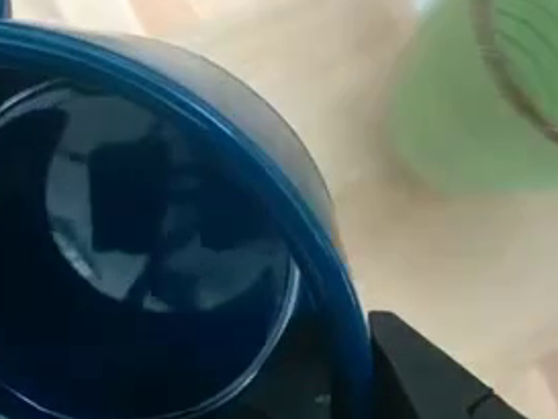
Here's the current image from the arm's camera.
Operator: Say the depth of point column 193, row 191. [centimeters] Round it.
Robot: Looks like 14 cm.
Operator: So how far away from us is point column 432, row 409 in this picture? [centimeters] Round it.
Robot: Close to 7 cm.
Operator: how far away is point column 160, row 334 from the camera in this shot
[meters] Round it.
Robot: Its depth is about 0.15 m.
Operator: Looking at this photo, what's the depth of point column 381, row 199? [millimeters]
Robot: 287 mm, roughly.
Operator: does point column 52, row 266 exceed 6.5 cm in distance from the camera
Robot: Yes.
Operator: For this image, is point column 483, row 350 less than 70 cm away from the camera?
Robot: Yes.
